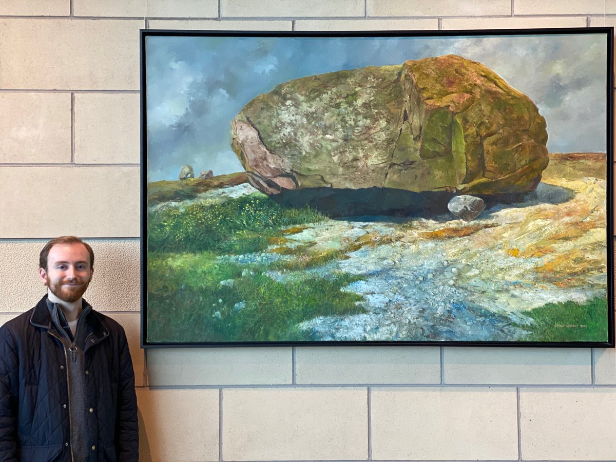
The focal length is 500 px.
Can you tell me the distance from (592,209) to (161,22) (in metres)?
1.95

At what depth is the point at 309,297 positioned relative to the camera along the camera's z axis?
6.72ft

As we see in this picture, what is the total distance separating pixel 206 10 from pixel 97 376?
1.51m

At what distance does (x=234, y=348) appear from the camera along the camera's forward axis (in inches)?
81.5

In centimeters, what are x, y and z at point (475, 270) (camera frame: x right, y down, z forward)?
(68, 16, 205)

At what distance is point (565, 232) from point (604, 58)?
0.74 meters

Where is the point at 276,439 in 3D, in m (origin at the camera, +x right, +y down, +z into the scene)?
(-0.13, 0.85, 2.05)

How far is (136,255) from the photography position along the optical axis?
6.82ft

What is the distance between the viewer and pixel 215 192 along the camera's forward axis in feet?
6.80

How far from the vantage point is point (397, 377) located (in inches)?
81.3

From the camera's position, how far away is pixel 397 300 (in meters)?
2.04

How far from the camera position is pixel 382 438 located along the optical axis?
6.75 ft

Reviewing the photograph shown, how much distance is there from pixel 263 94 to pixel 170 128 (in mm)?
411

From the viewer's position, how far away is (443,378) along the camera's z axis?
2062 millimetres

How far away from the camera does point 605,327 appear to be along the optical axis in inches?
80.3

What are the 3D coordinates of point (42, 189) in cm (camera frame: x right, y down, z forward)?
(-110, -17, 207)

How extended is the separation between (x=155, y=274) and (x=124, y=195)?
0.35 m

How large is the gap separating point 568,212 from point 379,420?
115 cm
